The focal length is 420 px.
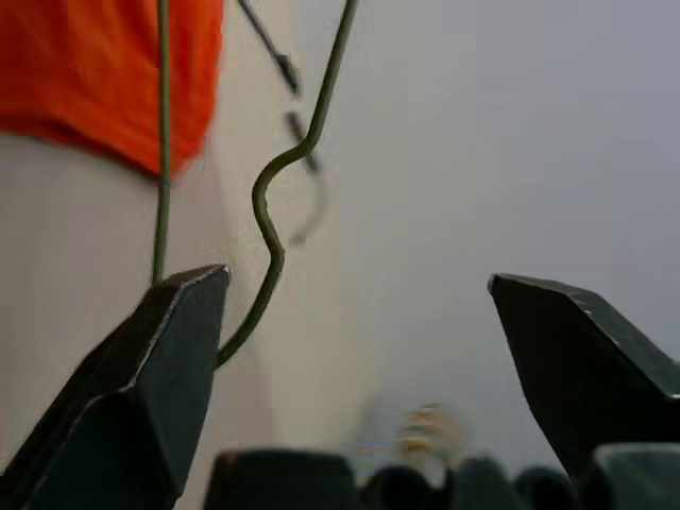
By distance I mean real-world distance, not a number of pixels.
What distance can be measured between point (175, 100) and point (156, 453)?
0.346m

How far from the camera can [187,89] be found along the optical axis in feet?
1.198

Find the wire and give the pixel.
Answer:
(259,201)

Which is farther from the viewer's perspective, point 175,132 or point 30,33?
point 175,132

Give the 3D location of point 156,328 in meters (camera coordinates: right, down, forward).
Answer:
(-0.028, 0.012, 0.066)

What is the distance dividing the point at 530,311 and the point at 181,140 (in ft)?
1.121

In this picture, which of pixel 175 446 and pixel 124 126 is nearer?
pixel 175 446

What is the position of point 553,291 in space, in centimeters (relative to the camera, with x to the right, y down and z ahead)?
(4.0, 0.7, 7.8)

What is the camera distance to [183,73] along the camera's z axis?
36.0 cm

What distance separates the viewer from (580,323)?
70 mm

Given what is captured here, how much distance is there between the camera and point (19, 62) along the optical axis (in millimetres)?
221

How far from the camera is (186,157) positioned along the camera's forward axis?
37.0cm

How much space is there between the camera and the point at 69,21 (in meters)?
0.240

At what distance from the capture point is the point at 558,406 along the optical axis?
7.5 centimetres

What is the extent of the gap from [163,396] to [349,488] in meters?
0.032

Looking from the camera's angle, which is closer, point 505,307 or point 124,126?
point 505,307

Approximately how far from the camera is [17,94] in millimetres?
221

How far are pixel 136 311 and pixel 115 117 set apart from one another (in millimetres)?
256
